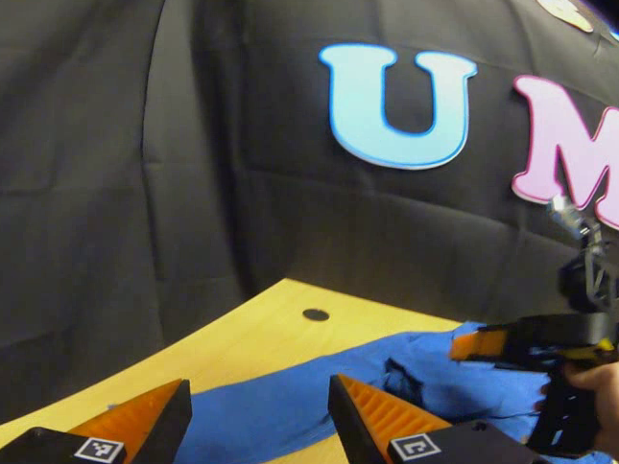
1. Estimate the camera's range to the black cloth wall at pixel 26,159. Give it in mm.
381 millimetres
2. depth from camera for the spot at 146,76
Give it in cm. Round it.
61 centimetres
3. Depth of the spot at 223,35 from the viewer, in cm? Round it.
68 centimetres
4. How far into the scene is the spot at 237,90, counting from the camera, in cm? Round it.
72 centimetres
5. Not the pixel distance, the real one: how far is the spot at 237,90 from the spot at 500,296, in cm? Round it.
85 centimetres
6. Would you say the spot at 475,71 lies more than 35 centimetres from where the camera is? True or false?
true
